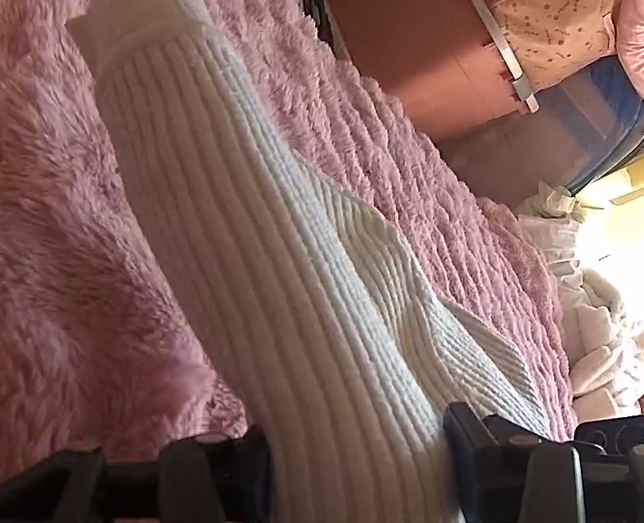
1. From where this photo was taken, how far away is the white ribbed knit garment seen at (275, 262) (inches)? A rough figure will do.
Its depth is about 5 in.
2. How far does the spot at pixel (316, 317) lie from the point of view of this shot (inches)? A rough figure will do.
The camera is 5 in from the spot at pixel (316, 317).
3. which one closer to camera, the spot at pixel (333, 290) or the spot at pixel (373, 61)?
That would be the spot at pixel (333, 290).
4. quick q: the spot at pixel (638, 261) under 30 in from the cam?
No.
